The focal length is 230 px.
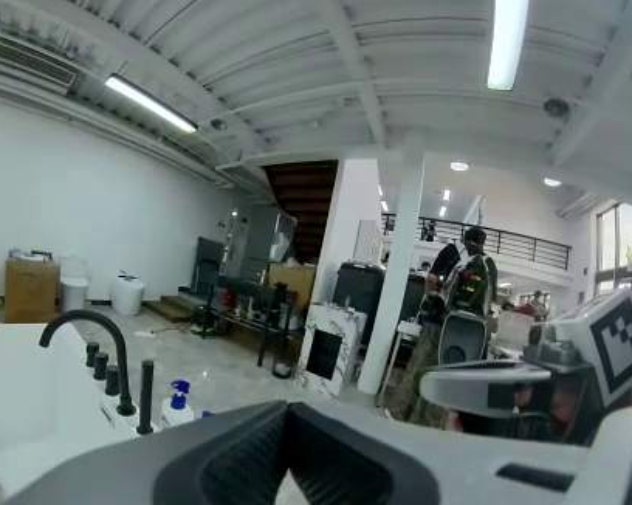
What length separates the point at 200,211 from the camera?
4287 mm

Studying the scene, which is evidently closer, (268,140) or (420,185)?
(420,185)

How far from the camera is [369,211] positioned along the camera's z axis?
4.479 m

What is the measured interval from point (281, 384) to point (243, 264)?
6.831ft

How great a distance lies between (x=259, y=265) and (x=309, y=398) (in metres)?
2.107

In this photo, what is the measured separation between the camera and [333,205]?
119.39 inches

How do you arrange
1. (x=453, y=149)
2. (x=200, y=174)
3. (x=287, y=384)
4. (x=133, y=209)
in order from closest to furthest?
1. (x=287, y=384)
2. (x=453, y=149)
3. (x=133, y=209)
4. (x=200, y=174)

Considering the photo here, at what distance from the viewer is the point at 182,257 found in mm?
3995

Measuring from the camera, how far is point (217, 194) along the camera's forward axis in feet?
15.223

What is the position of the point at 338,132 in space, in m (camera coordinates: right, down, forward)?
(0.301, -1.529, 2.883)

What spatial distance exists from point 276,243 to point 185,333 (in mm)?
1820

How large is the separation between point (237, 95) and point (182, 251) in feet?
9.525

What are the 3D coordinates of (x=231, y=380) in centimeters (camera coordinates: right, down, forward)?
(-74.7, 113.9, 179.1)

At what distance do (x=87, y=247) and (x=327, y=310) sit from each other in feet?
11.095

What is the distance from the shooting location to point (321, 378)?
196.2 centimetres

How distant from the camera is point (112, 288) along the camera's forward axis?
2.702m

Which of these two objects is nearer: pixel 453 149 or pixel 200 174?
pixel 453 149

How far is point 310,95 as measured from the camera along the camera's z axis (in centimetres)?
232.3

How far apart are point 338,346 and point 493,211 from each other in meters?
8.020

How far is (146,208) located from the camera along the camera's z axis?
3.238 meters

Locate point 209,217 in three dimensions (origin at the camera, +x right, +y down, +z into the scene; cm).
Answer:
(-216.2, -76.6, 452.6)

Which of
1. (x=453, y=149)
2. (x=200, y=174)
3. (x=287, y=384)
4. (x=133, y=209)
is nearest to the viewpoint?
(x=287, y=384)

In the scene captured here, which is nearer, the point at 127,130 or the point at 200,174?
the point at 127,130
